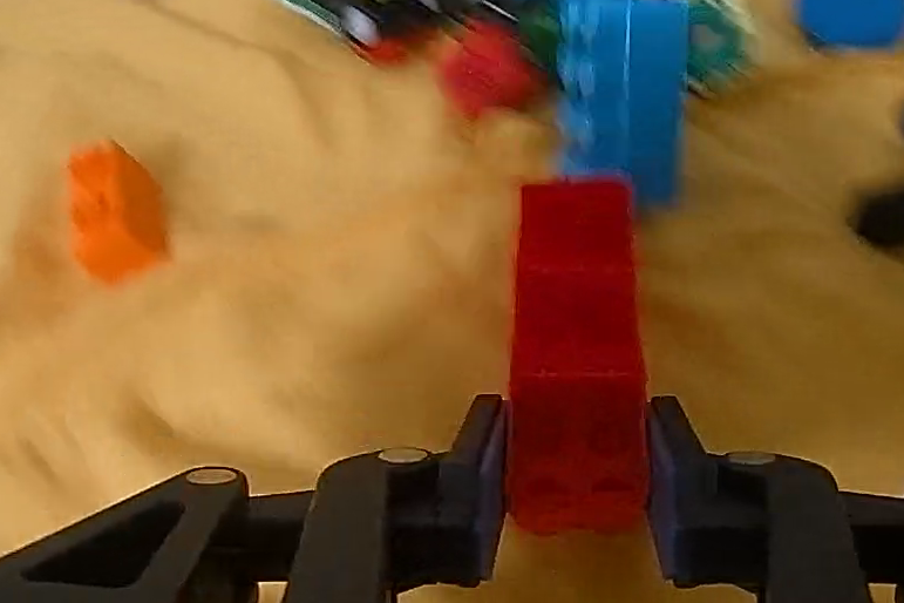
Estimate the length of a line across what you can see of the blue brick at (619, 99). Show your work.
Physical size: about 2.6 cm
Edge pixels: (562, 99), (685, 101)
Apparent size = sqrt((685 - 562)^2 + (101 - 99)^2) = 123 px
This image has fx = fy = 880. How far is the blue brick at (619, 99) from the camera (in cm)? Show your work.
Depth = focal length * physical size / apparent size = 880 * 2.6 / 123 = 18.6 cm
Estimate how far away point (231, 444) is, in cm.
15.5
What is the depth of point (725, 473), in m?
0.103
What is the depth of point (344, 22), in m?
0.233
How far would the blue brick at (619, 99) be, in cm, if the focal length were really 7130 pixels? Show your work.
Depth = focal length * physical size / apparent size = 7130 * 2.6 / 123 = 150.7 cm
